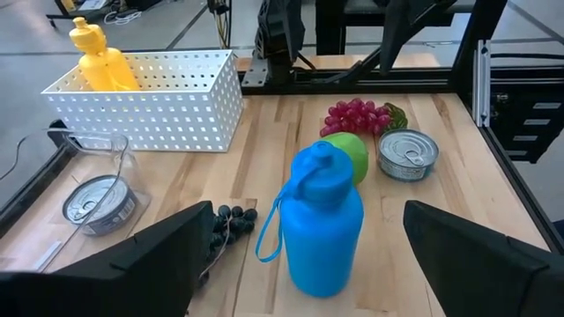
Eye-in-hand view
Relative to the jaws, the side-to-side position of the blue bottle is 15mm right.
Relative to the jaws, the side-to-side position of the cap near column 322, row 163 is 17mm right.
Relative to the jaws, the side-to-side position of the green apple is 69mm right.
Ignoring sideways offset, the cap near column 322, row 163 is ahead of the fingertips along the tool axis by 99mm.
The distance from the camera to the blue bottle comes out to 213mm.
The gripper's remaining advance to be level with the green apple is 274mm.
